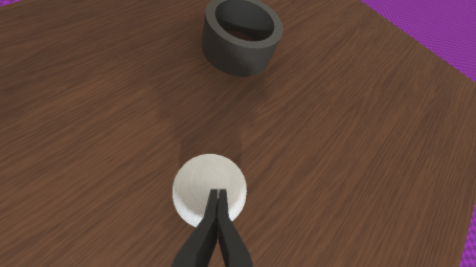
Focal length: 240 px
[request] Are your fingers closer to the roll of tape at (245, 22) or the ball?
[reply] ball
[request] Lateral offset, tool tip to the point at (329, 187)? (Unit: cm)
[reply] right by 11.7
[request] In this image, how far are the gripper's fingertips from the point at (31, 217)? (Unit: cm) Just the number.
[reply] 16.1
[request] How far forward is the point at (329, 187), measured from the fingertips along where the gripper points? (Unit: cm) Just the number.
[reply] 9.4
